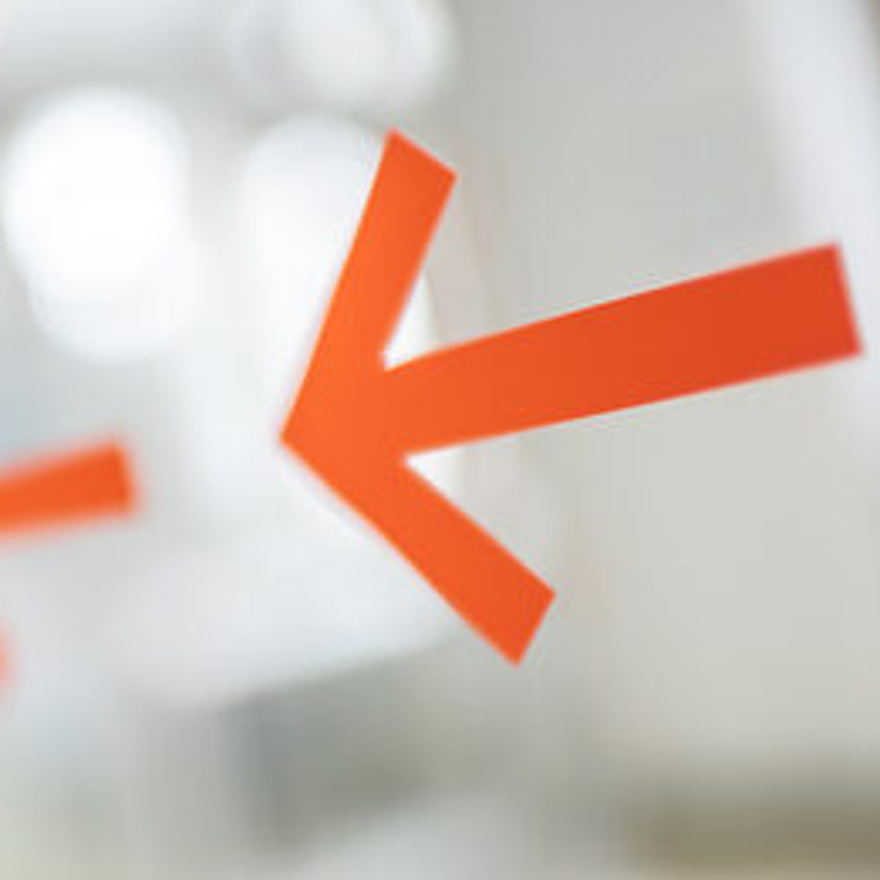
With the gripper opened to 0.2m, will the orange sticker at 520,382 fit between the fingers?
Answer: yes
